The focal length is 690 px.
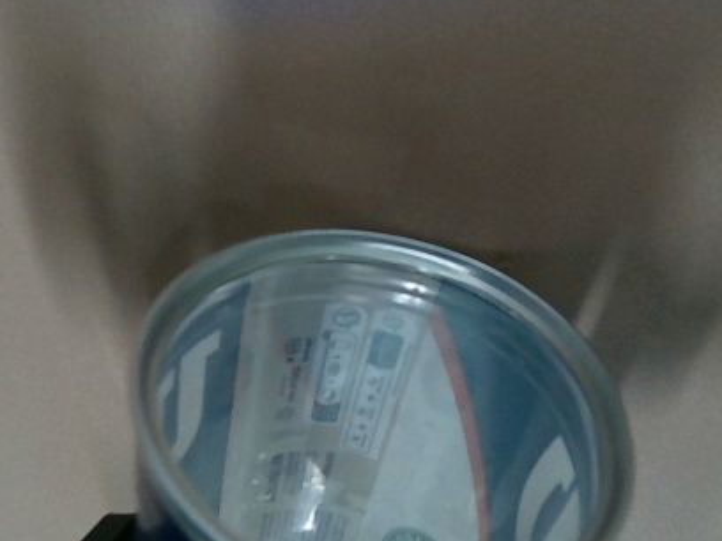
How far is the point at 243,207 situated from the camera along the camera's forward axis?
0.134m

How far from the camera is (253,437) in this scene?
0.143 meters

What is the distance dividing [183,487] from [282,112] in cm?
6.5

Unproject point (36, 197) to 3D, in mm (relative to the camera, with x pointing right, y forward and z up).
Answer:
(-64, 139, 14)

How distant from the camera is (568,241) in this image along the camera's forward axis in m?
0.129

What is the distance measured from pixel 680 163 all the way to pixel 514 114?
30 millimetres

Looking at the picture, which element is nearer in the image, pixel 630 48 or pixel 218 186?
pixel 630 48

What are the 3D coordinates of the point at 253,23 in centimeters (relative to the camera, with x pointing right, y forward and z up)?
(-1.7, 11.4, 4.0)

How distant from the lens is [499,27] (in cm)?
10.9

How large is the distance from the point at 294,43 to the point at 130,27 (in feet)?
0.092

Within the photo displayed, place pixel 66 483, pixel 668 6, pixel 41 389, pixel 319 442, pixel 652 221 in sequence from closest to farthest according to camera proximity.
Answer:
1. pixel 668 6
2. pixel 652 221
3. pixel 319 442
4. pixel 41 389
5. pixel 66 483

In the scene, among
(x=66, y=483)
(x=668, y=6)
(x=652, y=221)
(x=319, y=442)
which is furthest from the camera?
(x=66, y=483)

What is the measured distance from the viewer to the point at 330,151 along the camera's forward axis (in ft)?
0.410

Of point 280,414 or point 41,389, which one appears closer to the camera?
point 280,414

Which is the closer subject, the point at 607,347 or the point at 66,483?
the point at 607,347

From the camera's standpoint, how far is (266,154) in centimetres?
12.7

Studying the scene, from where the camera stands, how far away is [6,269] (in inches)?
5.93

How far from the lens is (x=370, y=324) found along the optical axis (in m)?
0.135

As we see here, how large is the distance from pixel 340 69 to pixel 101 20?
0.041 meters

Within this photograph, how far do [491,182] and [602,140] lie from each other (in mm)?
20

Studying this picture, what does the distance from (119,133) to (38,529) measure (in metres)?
0.140

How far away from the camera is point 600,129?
11.6 cm

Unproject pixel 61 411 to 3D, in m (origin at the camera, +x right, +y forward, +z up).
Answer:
(-0.076, 0.174, -0.036)
